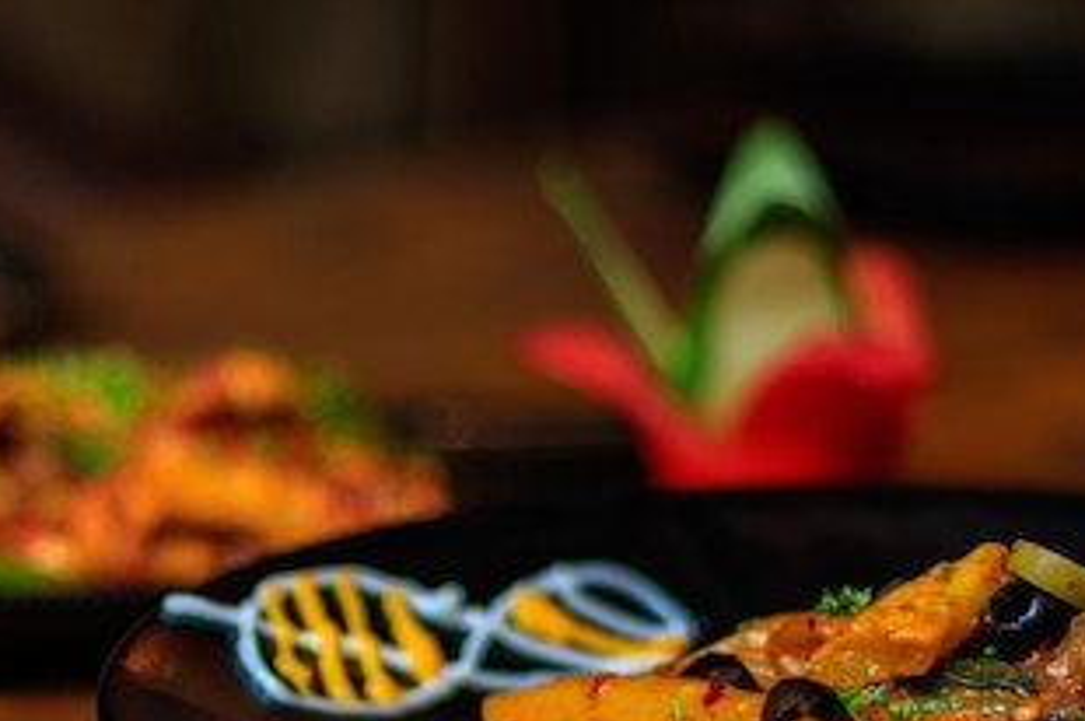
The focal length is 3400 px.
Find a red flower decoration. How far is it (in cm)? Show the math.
Location: (785, 400)
Opposite edges: (526, 362), (932, 376)
Apparent span = √((932 − 526)² + (376 − 362)²) = 406 px
Actual span ≈ 8.4 cm
Distance = focal length × actual span ÷ apparent span = 3400 × 8.4 ÷ 406 = 70.3 cm
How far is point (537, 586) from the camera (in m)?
0.584
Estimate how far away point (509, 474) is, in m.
0.709
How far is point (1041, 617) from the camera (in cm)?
52.2
